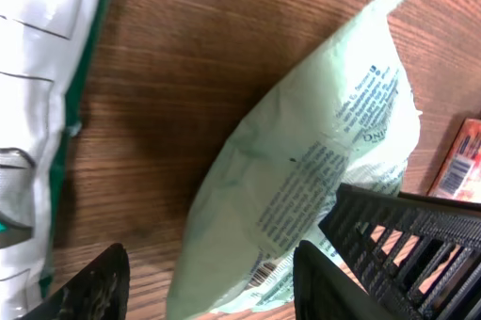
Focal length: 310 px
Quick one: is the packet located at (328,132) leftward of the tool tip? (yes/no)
No.

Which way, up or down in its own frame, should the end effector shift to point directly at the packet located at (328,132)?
up

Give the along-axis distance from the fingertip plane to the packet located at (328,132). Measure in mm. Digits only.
16

